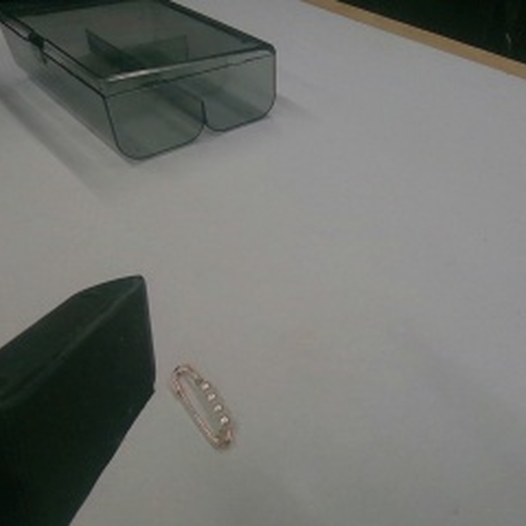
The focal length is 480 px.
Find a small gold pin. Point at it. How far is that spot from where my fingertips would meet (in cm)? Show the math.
Where the fingertips would meet: at (359, 290), depth ≈ 11.2 cm
Small gold pin: at (207, 406), depth ≈ 17.5 cm
Ahead = object depth − fingertip depth = 17.5 − 11.2 = 6.3 cm
Right of the fingertips ≈ -5.1 cm
Down from the fingertips ≈ 4.6 cm
Straight-line distance = √(ahead² + right² + down²) = √(6.3² + (-5.1)² + 4.6²) = 9.3 cm
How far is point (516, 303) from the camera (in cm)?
22.2
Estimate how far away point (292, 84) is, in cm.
40.4
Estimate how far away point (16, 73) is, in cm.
39.6
